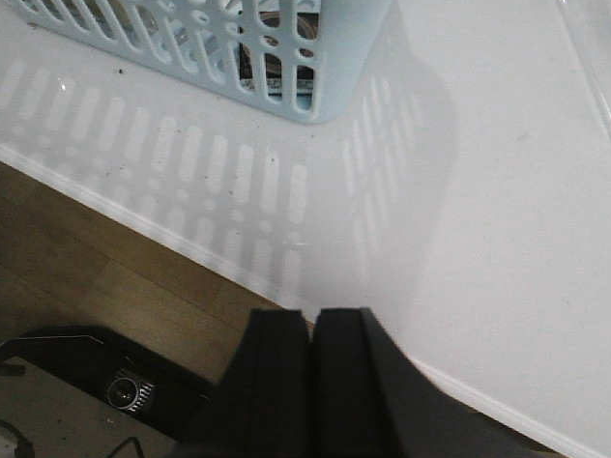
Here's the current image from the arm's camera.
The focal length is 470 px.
> Estimate the camera's range to pixel [317, 215]. Measure in cm. Just the number.
31.6
> What's farther from the viewpoint: pixel [84, 351] or pixel [596, 173]?
pixel [84, 351]
> Range to pixel [562, 428]? Measure in cm. Just the number.
28.6
> Give the depth of pixel [371, 14] relative to the camera. Measure in cm. Just the number.
21.7
> Depth ordering question: pixel [105, 62] in front of pixel [22, 390] relative to the camera?
yes
> how far is pixel [84, 351] from pixel [105, 62] in real life
Measure in cm. Just the number.
79.2
